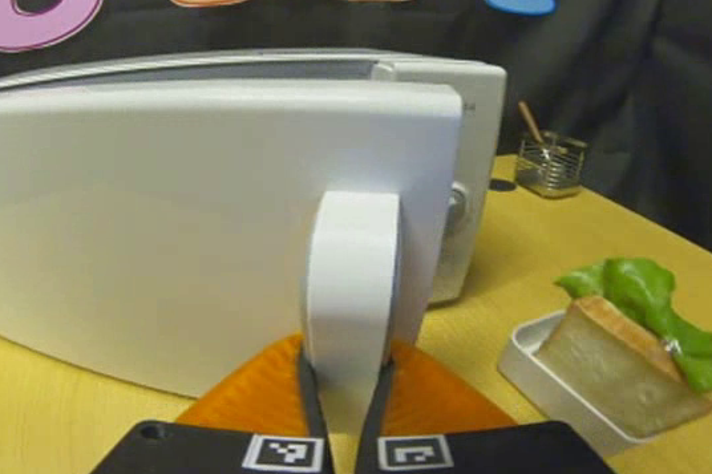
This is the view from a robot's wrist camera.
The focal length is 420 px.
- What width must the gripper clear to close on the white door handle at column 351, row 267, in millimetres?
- Approximately 23 millimetres.
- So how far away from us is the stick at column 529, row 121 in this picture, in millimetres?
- That's 621 millimetres.
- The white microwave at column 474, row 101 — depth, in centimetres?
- Close to 25.1 centimetres.
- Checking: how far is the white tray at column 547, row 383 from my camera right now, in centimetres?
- That's 20.0 centimetres.
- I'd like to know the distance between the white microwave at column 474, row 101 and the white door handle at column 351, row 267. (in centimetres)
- It's about 18.5 centimetres.
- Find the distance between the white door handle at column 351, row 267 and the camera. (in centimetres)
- Maybe 10.6 centimetres.
